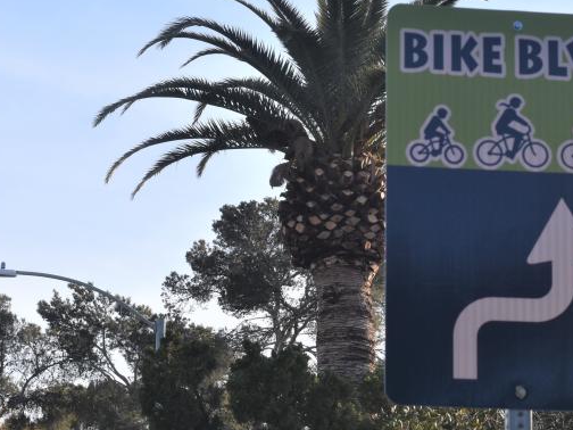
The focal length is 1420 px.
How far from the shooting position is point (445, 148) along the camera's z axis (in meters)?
4.99

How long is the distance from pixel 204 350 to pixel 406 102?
35.9 feet

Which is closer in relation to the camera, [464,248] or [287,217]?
[464,248]

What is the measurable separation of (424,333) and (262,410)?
9.64 meters

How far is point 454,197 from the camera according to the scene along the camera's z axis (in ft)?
16.4

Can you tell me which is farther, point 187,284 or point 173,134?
point 187,284

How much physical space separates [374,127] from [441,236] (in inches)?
738

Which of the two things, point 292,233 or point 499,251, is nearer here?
point 499,251

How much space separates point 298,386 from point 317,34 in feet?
33.6

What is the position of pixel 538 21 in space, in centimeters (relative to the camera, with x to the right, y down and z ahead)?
(89, -68, 506)

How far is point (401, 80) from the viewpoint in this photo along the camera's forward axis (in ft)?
16.3

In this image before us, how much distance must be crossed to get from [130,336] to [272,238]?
7.74 m

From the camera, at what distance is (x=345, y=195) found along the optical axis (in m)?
22.7

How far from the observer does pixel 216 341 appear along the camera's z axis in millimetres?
45331

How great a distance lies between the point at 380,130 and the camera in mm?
23603

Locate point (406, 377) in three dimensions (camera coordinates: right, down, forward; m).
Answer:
(0.41, 0.55, 4.90)

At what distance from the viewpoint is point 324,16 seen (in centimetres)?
2371

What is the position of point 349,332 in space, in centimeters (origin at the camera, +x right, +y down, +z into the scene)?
(99, 186, 2257)

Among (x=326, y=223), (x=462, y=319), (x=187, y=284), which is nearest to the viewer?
(x=462, y=319)

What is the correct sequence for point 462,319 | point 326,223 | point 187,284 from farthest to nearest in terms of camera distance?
1. point 187,284
2. point 326,223
3. point 462,319

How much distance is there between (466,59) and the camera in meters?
5.00

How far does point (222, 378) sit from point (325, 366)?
25060mm

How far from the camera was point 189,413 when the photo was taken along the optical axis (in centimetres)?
1507
